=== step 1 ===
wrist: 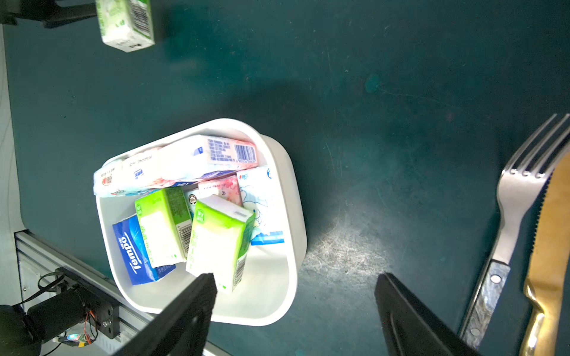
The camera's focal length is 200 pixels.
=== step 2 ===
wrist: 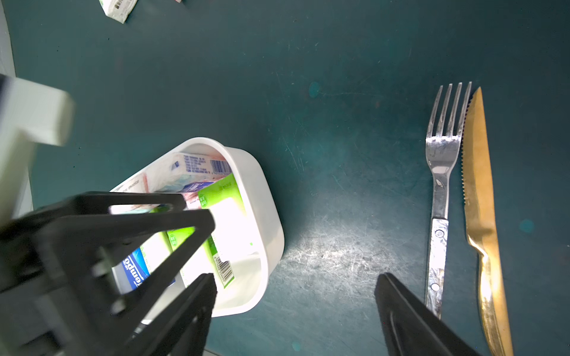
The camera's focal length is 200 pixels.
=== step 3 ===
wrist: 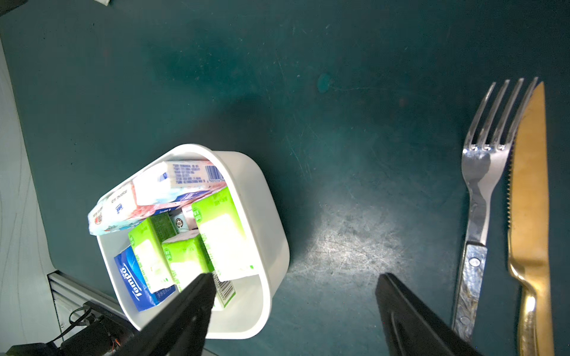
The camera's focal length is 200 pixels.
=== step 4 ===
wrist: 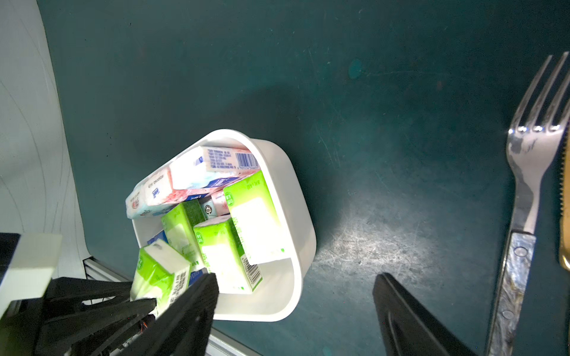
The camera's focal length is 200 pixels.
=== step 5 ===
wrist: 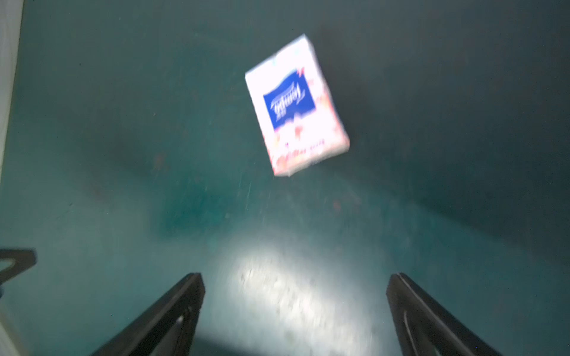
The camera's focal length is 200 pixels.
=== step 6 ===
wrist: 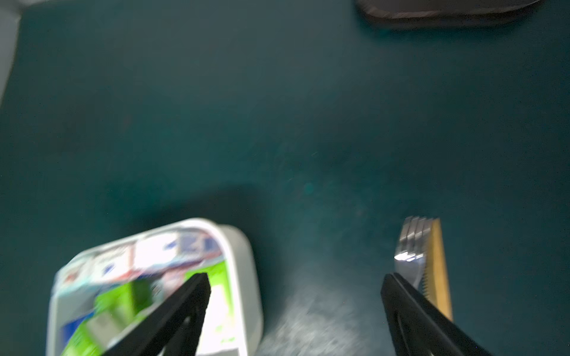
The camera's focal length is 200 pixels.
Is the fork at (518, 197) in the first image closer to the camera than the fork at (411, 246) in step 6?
yes
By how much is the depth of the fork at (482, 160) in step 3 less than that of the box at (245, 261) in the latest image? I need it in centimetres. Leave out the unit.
8.1
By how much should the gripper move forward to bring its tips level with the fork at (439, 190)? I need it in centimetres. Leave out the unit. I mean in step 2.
9.4
